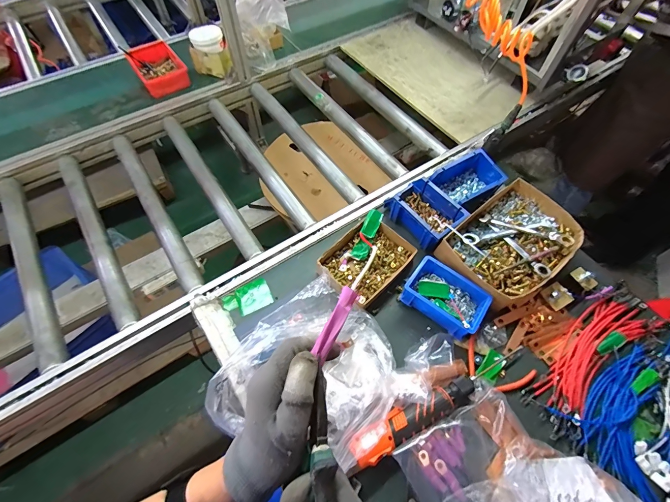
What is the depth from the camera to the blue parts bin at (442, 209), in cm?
73.2
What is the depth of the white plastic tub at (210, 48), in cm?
104.1
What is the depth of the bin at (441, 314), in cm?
63.9
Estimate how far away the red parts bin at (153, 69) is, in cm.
103.6
